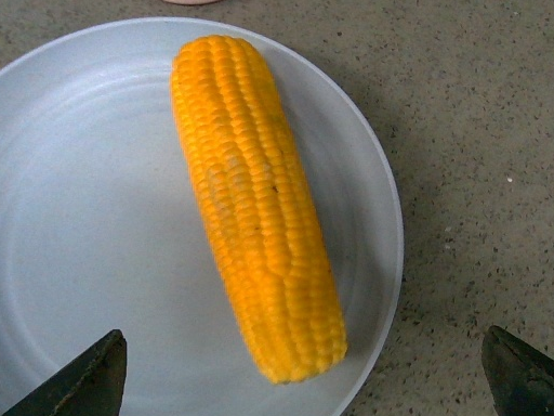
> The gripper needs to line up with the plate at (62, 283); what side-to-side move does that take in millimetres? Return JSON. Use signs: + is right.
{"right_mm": -106}
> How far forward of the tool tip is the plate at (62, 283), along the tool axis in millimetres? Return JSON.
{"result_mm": 91}
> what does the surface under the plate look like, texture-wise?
speckled, stone-like
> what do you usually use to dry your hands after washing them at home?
a towel
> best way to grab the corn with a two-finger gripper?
Close the fingers across its narrow width near the middle and squeeze gently.
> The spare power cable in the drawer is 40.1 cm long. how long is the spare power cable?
40.1 cm
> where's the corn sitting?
The corn is lying on the plate, toward its right side.
